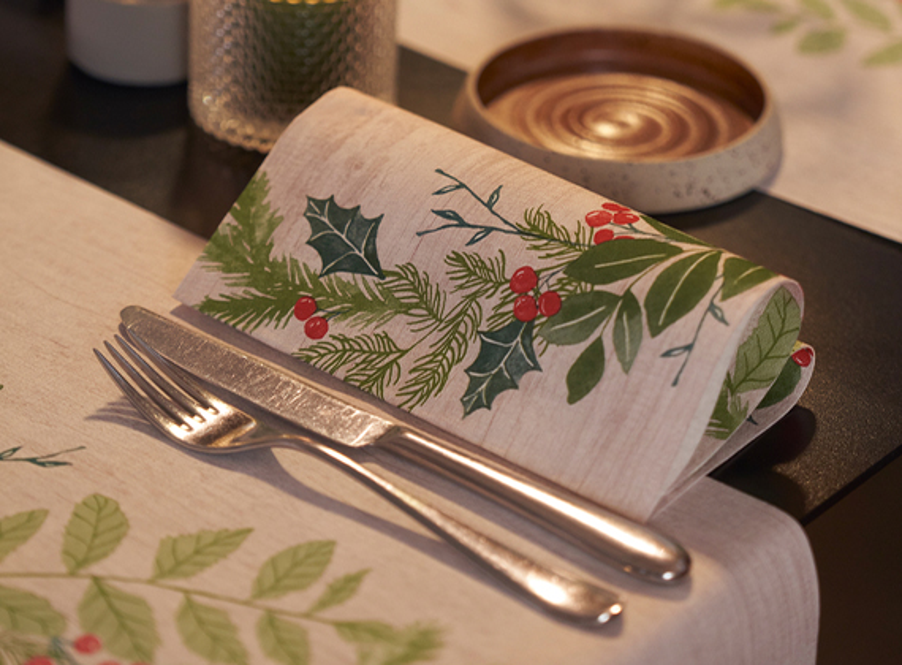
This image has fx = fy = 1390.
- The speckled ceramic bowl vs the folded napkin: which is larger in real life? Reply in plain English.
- By real-world size, the winner out of the folded napkin and the speckled ceramic bowl is the folded napkin.
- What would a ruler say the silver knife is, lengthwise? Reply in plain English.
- At full length, the silver knife measures close to 20.5 centimetres.
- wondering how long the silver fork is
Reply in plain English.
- In the real world, the longest dimension of the silver fork is about 19.4 centimetres.
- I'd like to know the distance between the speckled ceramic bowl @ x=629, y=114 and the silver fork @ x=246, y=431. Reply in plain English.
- The 3D distance between the speckled ceramic bowl @ x=629, y=114 and the silver fork @ x=246, y=431 comes to 28.8 centimetres.
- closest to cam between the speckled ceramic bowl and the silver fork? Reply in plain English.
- Of the speckled ceramic bowl and the silver fork, the camera is closer to the silver fork.
